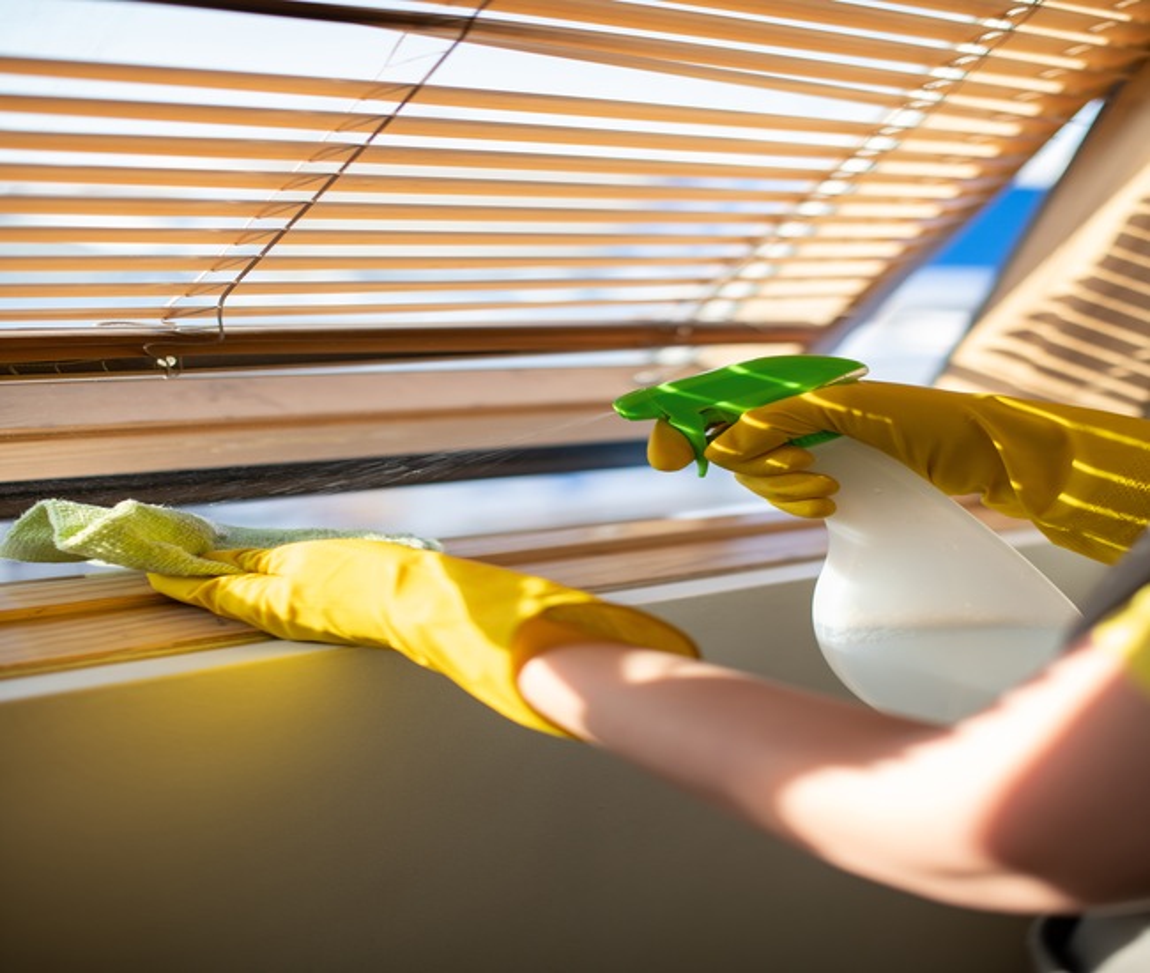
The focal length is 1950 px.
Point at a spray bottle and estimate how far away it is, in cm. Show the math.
Pixel: (890, 558)
Edge pixels: (710, 374), (1011, 685)
Size in the image = √((1011 − 710)² + (685 − 374)²) = 433 px
Actual size ≈ 21.6 cm
Distance = focal length × actual size ÷ size in the image = 1950 × 21.6 ÷ 433 = 97.3 cm
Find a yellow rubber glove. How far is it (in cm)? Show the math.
Pixel: (420, 609)
Edge pixels: (149, 577), (696, 651)
Size in the image = √((696 − 149)² + (651 − 577)²) = 552 px
Actual size ≈ 25.4 cm
Distance = focal length × actual size ÷ size in the image = 1950 × 25.4 ÷ 552 = 89.7 cm
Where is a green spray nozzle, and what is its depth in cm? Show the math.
Pixel: (735, 395)
Edge pixels: (625, 418), (866, 367)
Size in the image = √((866 − 625)² + (418 − 367)²) = 246 px
Actual size ≈ 12.4 cm
Distance = focal length × actual size ÷ size in the image = 1950 × 12.4 ÷ 246 = 98.3 cm
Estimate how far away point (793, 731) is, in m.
0.73
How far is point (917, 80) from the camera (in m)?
1.26
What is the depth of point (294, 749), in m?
0.99
